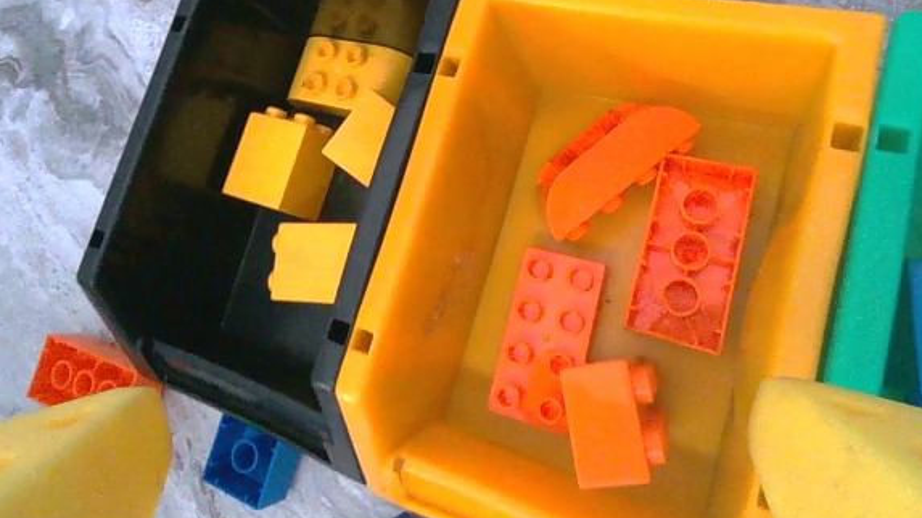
Of left or right, which half of the picture lacks the yellow brick at <280, 171>? Answer: Right
Would a sideways shift to the camera's left take the gripper away from or toward the yellow-orange lego at <338, 69>? Answer: Toward
Were the photo printed and hung upside down on a wall, which of the yellow brick at <280, 171> or the yellow-orange lego at <338, 69> would be seen nearer the ceiling? Answer: The yellow brick
Scanning the photo from top to bottom, which of the yellow-orange lego at <338, 69> or the yellow brick at <280, 171> would you reach last? Answer: The yellow brick
